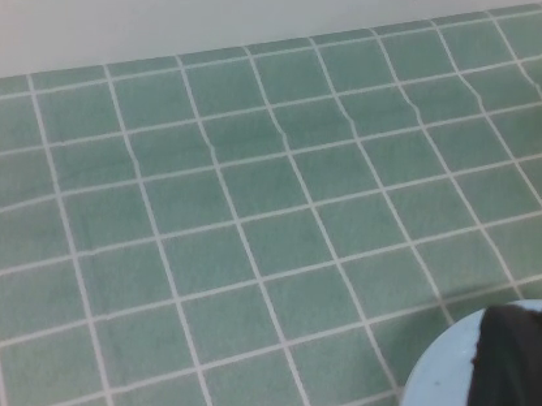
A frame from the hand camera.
> Depth reading at the point at [248, 263]?
495 mm.
> Determine whether the point at [379, 181] or the point at [252, 368] is closer to the camera.
The point at [252, 368].
> From the camera, how far is the point at [284, 354]?
463 mm.
> The point at [222, 232] is how far from the camera?
505 mm.
> Estimate the camera's range to the point at [16, 385].
431 mm.
> From the camera's point of view, is the point at [373, 3] more than 250 mm away? Return a boolean.
True
> If I drew a straight line from the point at [284, 354] to the point at [222, 232], how long would it be?
90 mm.
> Calculate the distance from the point at [252, 368] to the point at [379, 181].
162 mm.
